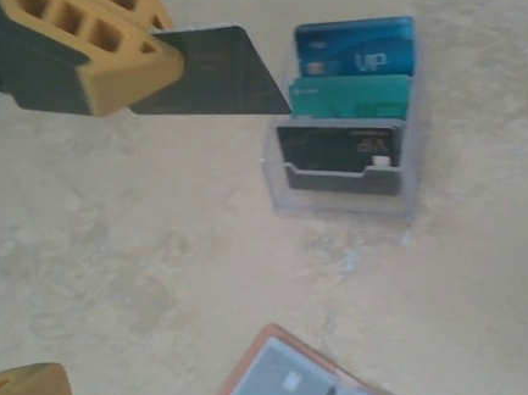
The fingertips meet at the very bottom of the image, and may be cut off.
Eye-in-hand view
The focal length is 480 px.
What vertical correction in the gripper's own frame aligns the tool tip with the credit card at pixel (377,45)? Move 1.1 inches up.
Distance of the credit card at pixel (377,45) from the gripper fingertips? It measures 11.4 inches.
